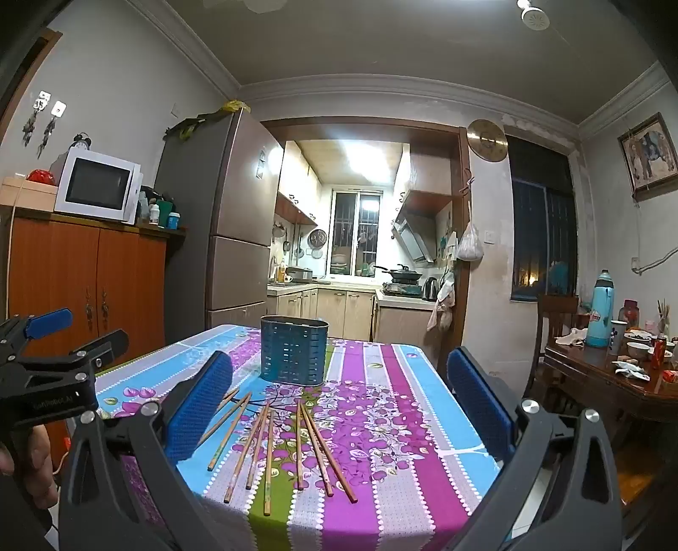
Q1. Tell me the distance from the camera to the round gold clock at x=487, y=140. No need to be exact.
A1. 151 centimeters

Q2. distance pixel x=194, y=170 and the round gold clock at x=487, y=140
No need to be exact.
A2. 197 centimeters

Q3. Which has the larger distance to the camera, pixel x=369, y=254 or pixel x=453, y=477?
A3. pixel x=369, y=254

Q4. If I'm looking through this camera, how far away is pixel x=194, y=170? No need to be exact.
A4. 113 centimeters

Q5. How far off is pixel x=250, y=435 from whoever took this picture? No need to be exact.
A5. 32 centimeters

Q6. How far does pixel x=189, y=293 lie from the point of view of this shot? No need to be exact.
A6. 112 centimeters

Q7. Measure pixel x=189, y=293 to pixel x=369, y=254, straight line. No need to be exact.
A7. 313 centimeters

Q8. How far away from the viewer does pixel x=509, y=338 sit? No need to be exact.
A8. 155 centimeters

